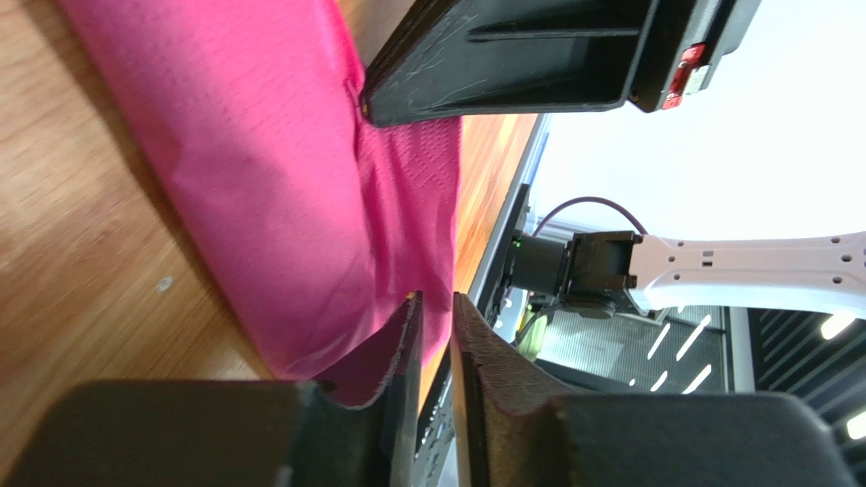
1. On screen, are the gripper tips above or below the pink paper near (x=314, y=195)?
Below
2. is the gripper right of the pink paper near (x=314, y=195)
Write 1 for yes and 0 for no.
1
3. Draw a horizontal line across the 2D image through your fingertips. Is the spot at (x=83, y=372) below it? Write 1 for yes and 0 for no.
1
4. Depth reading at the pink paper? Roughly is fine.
Roughly 105 mm
